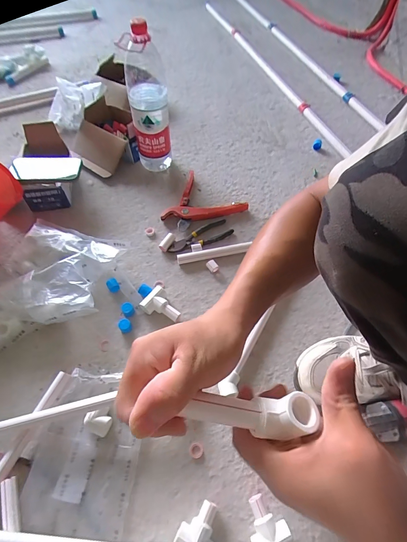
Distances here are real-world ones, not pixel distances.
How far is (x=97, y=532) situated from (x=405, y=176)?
0.548m

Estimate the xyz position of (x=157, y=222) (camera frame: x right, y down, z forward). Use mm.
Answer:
(-113, -121, 723)

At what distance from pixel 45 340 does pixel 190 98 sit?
905mm

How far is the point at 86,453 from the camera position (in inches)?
18.23

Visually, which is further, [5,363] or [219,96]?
[219,96]

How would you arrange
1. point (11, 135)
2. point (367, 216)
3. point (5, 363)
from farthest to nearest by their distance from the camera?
1. point (11, 135)
2. point (5, 363)
3. point (367, 216)

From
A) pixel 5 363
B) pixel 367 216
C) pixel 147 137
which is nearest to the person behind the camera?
pixel 367 216

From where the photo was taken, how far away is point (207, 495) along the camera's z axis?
437 millimetres

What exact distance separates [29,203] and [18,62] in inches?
28.78

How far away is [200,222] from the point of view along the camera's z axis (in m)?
0.708

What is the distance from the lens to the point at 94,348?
553 millimetres

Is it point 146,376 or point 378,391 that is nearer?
point 146,376

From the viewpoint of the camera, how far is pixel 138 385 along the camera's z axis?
8.32 inches

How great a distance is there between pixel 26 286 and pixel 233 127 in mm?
757

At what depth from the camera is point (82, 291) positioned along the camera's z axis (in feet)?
1.752

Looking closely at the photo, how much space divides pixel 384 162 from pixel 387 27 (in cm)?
153.1

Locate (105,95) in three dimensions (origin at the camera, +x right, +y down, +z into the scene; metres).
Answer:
(-0.281, -0.505, 0.843)

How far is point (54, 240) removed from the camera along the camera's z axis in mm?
610

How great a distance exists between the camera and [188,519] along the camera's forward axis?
422mm

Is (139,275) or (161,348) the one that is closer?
(161,348)

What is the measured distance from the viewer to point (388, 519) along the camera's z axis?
0.612 feet

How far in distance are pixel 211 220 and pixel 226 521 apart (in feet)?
1.856

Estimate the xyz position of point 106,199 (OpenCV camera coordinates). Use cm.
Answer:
(-25.2, -18.5, 76.0)
